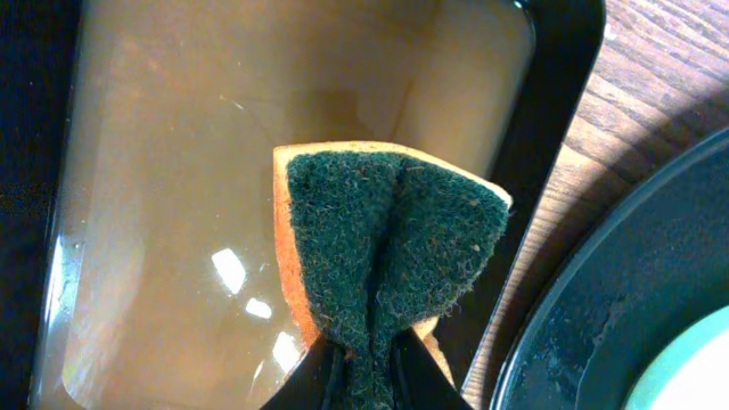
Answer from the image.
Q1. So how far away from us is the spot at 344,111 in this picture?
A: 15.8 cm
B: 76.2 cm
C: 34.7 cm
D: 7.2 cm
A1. A: 15.8 cm

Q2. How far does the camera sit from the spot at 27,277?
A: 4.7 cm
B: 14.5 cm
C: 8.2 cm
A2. B: 14.5 cm

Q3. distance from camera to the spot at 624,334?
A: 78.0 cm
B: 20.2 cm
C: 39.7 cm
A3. B: 20.2 cm

